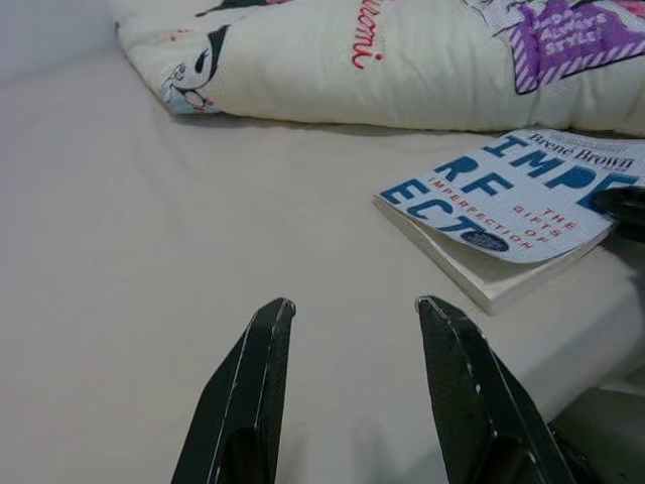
Input: Say the depth of the spot at (226,257).
A) 198 mm
B) 344 mm
Output: B
Input: Say which is more distant from the camera: the spot at (356,414) or the spot at (344,47).
A) the spot at (356,414)
B) the spot at (344,47)
Output: B
Input: what's the gap in depth from the spot at (578,365) to the spot at (222,126)
A) 476 mm
B) 330 mm
C) 228 mm
D) 158 mm
Output: C
Input: what depth is the spot at (560,193) at
A) 688 mm
B) 340 mm
Output: B
Input: Find the distance between the spot at (560,193) and the spot at (344,47).
A) 371 mm
B) 255 mm
C) 176 mm
D) 538 mm
Output: B
Input: Distance of the spot at (97,62) from the lens?
A) 772 mm
B) 354 mm
C) 1683 mm
Output: A
Input: Length of the straight line joining the spot at (226,257) and the spot at (222,126)?
A) 445 mm
B) 229 mm
Output: B
